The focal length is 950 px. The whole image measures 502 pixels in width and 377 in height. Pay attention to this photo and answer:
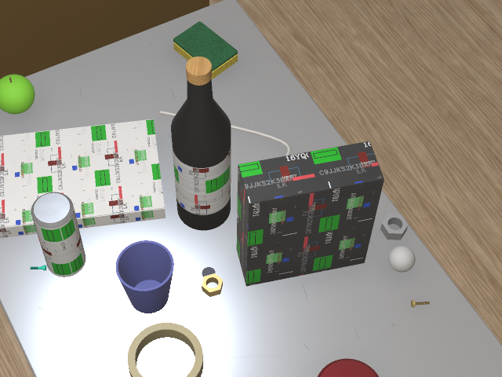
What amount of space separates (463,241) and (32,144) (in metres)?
1.077

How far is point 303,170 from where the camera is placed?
1150 millimetres

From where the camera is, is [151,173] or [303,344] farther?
[151,173]

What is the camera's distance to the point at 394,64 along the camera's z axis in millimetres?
2389

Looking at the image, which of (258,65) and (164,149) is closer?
(164,149)

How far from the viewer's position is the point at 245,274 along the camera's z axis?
4.188 ft

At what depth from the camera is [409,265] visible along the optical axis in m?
1.284

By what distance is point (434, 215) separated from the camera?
2.136 meters

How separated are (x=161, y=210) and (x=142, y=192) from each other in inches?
1.57

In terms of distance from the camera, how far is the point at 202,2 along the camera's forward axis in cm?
174.1

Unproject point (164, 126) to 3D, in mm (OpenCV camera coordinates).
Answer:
(-131, -94, 1441)

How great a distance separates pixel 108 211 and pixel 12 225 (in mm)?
132

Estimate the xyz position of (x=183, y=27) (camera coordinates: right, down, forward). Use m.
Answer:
(-0.109, -0.262, 1.556)

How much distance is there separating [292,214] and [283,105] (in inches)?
13.53

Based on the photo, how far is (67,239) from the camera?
47.91 inches

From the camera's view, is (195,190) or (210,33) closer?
(195,190)

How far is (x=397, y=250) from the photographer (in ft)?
4.223
